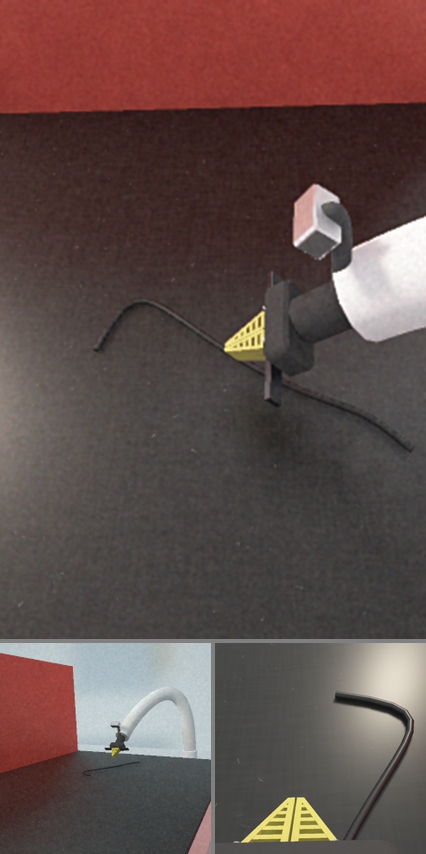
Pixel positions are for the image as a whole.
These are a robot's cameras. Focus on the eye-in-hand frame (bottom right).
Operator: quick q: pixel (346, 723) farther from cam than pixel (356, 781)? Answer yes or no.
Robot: yes
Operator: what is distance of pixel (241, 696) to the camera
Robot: 28.7 centimetres
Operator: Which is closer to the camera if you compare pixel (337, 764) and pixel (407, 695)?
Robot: pixel (337, 764)
